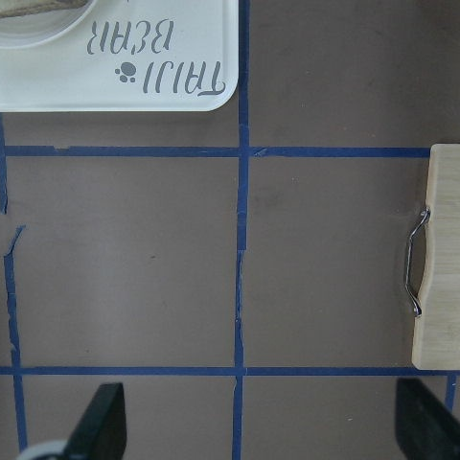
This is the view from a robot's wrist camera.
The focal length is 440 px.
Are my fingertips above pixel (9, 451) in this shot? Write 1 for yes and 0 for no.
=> 1
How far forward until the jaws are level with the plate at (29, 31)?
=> 28.5 centimeters
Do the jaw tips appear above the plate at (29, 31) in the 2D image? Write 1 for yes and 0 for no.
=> 0
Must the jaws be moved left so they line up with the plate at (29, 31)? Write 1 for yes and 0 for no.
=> 1
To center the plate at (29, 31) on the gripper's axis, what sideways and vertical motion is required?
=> left: 20.0 centimeters, then up: 22.4 centimeters
